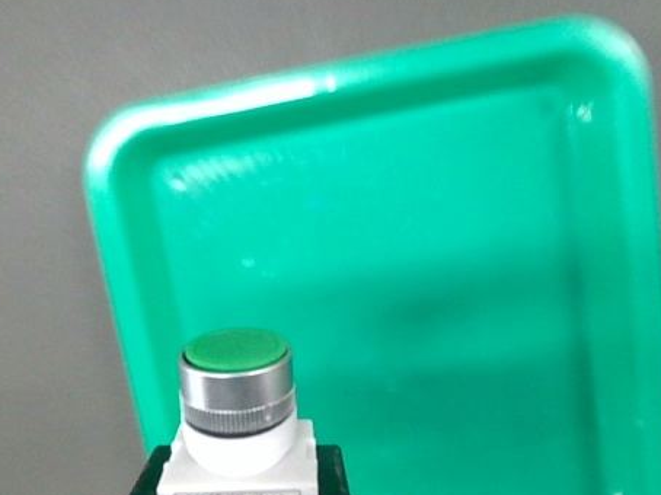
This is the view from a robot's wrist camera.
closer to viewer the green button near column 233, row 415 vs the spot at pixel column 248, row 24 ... The green button near column 233, row 415.
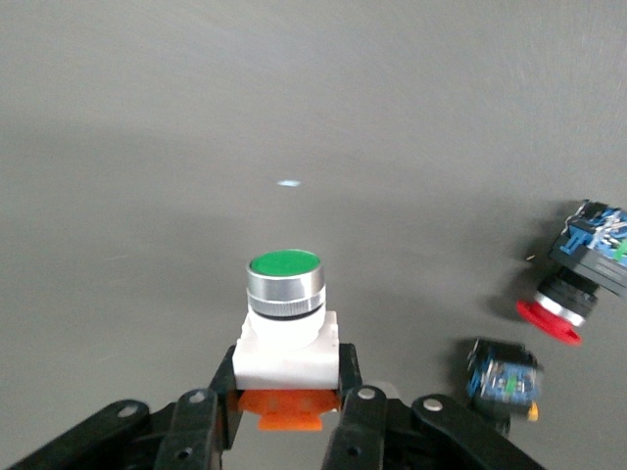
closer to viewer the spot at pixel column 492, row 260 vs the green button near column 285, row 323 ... The green button near column 285, row 323.
